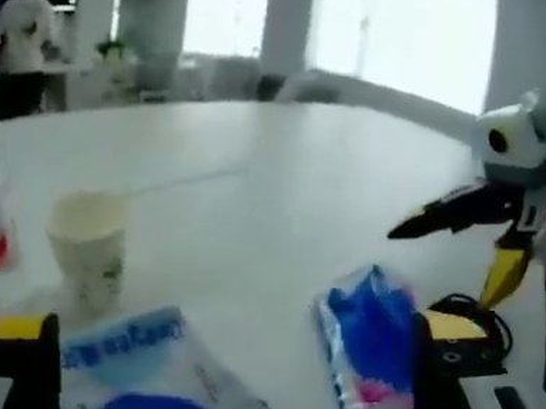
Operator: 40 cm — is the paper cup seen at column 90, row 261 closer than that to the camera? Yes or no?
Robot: yes
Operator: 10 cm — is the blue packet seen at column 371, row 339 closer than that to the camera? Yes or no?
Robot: no
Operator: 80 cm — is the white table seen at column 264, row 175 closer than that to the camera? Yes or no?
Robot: yes
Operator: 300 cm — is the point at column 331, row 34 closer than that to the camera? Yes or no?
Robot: yes
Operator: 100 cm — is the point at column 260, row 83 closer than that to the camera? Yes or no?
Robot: no
